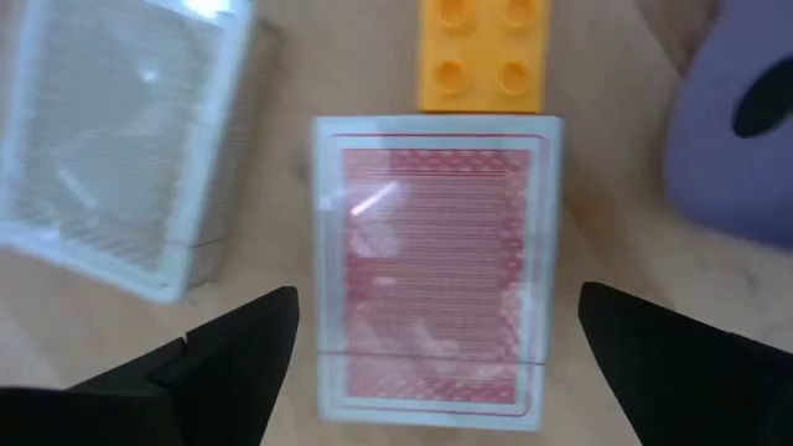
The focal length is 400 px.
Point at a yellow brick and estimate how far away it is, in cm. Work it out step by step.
Pixel: (481, 56)
Opposite edges: (418, 56), (547, 56)
Span in the image = 547 - 418 = 129 px
Actual span: about 3.3 cm
Depth = focal length * actual span / span in the image = 400 * 3.3 / 129 = 10.2 cm
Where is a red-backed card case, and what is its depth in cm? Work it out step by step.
Pixel: (431, 268)
Opposite edges: (316, 273), (553, 273)
Span in the image = 553 - 316 = 237 px
Actual span: about 6.7 cm
Depth = focal length * actual span / span in the image = 400 * 6.7 / 237 = 11.3 cm
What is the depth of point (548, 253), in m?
0.110
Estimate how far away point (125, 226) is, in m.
0.121
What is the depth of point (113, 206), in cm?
12.1
